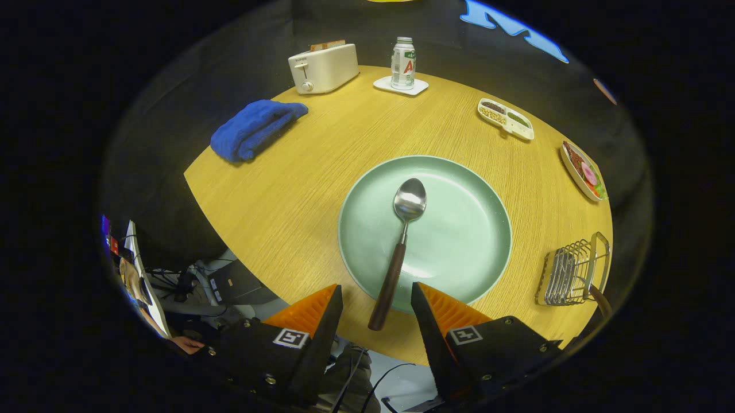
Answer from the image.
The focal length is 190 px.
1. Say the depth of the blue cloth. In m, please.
0.267 meters
